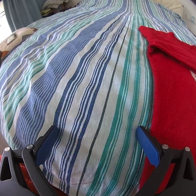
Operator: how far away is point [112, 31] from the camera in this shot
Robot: About 225mm
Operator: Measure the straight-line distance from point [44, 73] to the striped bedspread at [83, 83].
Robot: About 90mm
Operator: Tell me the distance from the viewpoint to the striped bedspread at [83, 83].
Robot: About 137mm
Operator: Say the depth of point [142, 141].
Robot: About 84mm
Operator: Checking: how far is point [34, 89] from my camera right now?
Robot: About 140mm
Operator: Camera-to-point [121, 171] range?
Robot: About 82mm
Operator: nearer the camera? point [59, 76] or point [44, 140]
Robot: Point [44, 140]
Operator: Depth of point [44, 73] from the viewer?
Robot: About 157mm
